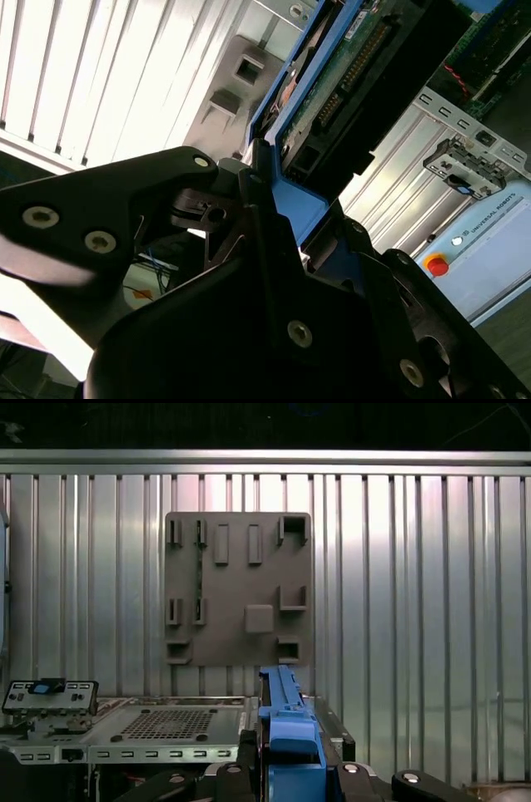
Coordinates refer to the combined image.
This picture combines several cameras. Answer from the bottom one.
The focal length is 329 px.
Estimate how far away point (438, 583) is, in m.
0.480
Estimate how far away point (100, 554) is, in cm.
46.7
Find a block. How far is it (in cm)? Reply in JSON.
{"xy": [259, 619], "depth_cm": 32.7}
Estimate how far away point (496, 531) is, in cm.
48.6
